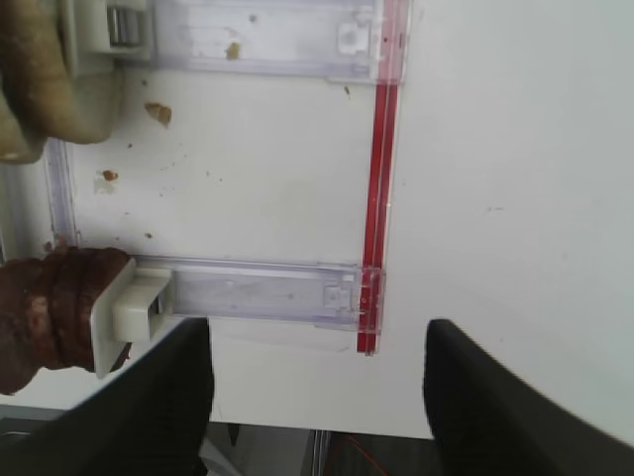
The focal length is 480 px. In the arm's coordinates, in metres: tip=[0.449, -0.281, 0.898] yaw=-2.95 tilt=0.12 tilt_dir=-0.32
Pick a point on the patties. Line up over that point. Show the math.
Patties: at (50, 313)
Spot straight below the gripper: (345, 205)
Error right in the image ≈ -0.125 m
Error up in the image ≈ -0.036 m
Image right, in the arm's axes = (cos(yaw), sin(yaw)) = (cos(-2.95), sin(-2.95)) = (-0.982, -0.190)
Image up, in the arm's axes = (-sin(yaw), cos(yaw)) = (0.190, -0.982)
Move = error right × image right + error up × image up = -0.125 × (-0.982, -0.190) + (-0.036) × (0.190, -0.982) = (0.116, 0.059) m
New position = tip + move = (0.449, -0.281) + (0.116, 0.059) = (0.565, -0.222) m
Length of the move = √(0.116² + 0.059²) = 0.130 m
Lined up before the move (within 0.02 m)? 0.130 ≥ 0.02, so no
